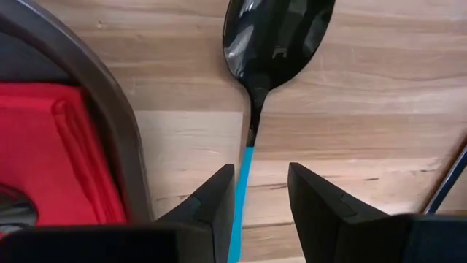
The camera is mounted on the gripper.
the teal handle at 242,185 is the destination; in depth from the camera, the dark spoon at 274,28 goes farther
the on-screen vertical direction for getting the dark spoon at 274,28 to the teal handle at 242,185 is down
